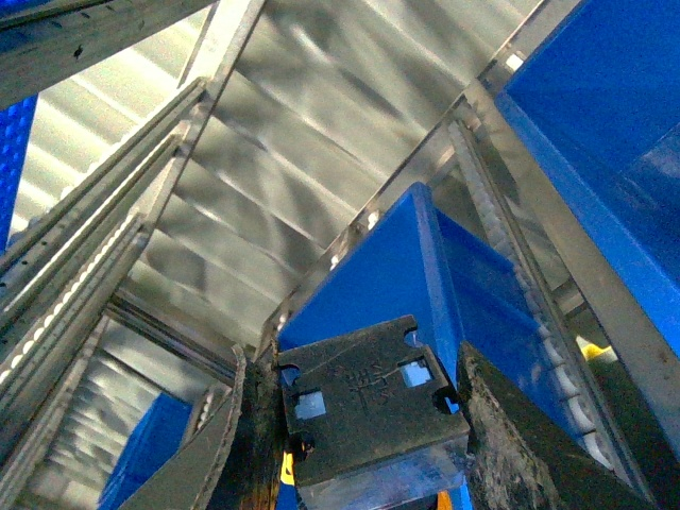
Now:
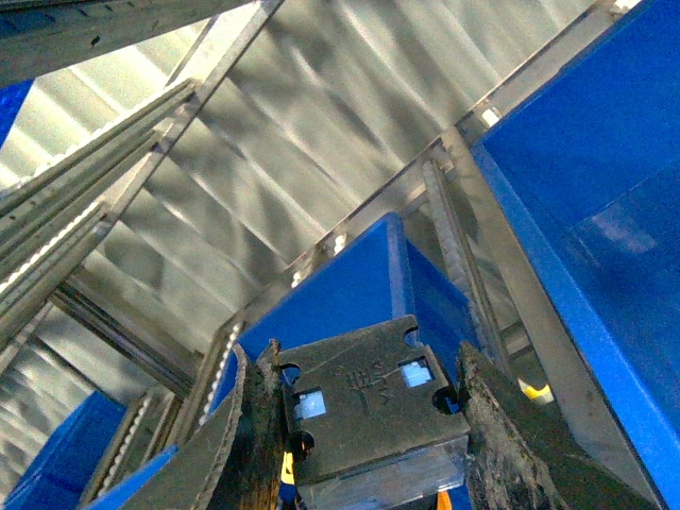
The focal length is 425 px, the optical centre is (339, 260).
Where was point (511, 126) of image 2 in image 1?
[537, 68]
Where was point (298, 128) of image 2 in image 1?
[313, 110]
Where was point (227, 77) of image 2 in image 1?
[235, 69]
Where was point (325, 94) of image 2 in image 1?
[335, 69]
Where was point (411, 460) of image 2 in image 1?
moved
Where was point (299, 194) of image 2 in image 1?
[324, 177]
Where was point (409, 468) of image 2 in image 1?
moved
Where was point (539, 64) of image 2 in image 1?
out of view
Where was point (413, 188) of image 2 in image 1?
[442, 153]
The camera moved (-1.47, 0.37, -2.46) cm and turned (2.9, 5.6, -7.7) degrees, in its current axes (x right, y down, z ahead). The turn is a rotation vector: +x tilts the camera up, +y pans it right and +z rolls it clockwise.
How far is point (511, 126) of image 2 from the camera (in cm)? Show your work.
In image 1: (537, 68)
Lens distortion: small
Without the rotation = (537, 68) rotated by (-2.9, -5.6, 7.7) degrees = (506, 124)
Parallax in x = 506 − 511 = -5 px, too small to triangulate
Depth by eye ≈ 49.1 cm
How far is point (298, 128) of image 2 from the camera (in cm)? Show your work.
In image 1: (313, 110)
Lens distortion: small
Without the rotation = (313, 110) rotated by (-2.9, -5.6, 7.7) degrees = (291, 128)
Parallax in x = 291 − 298 = -7 px, too small to triangulate
Depth by eye ≈ 115.2 cm
